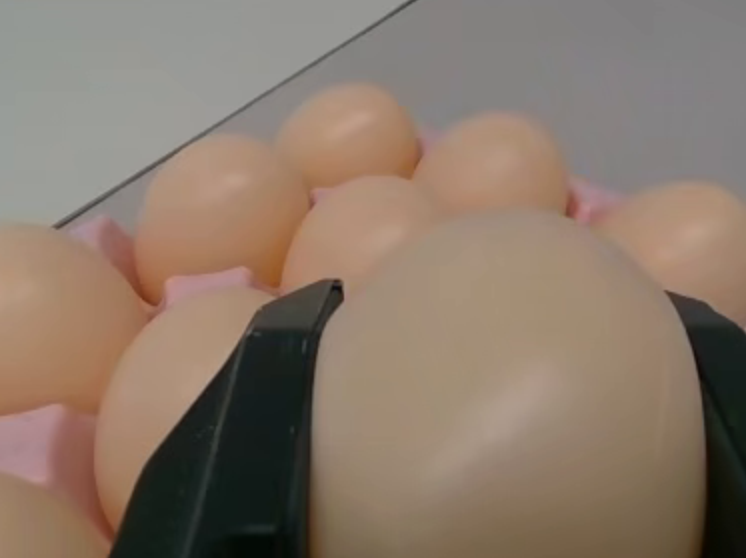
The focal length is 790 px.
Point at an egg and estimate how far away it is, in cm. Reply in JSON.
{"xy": [503, 457], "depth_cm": 6.1}
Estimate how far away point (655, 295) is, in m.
0.074
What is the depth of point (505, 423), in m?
0.062
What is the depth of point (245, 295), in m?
0.135
